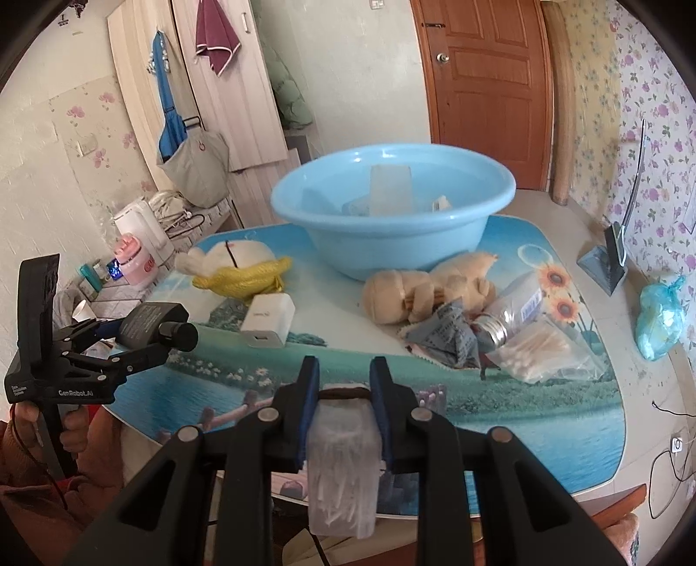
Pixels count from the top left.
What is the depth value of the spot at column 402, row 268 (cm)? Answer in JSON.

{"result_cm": 22.0}

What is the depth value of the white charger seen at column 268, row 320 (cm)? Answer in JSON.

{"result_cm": 22.0}

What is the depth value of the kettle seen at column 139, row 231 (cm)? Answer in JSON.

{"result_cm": 58.4}

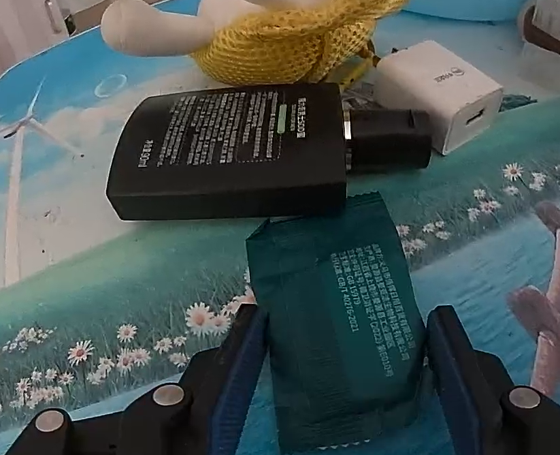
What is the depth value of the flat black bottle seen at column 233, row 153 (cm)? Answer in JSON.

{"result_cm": 14.4}

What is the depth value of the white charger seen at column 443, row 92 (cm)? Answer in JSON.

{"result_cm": 15.0}

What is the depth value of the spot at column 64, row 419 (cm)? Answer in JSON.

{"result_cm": 7.2}

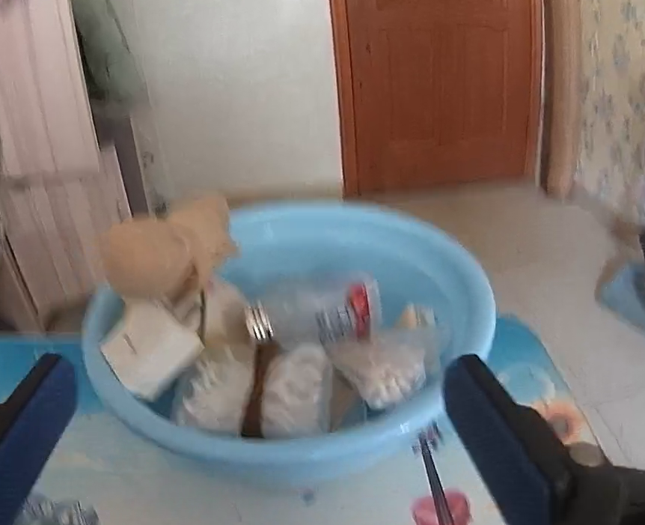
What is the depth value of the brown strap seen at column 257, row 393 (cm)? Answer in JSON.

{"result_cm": 21.9}

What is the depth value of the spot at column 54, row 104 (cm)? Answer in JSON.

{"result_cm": 80.9}

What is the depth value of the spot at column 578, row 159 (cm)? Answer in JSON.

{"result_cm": 166.9}

